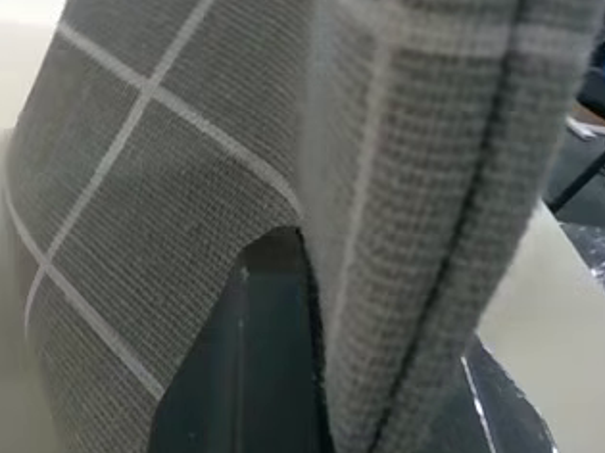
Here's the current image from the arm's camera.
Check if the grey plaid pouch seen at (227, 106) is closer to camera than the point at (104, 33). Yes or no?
Yes
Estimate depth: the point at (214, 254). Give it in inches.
About 4.1in
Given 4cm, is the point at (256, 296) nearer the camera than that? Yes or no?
No
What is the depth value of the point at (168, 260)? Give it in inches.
About 4.4in
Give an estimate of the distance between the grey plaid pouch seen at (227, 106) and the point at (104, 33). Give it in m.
About 0.040m
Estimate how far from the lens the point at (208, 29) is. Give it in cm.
About 11.8cm
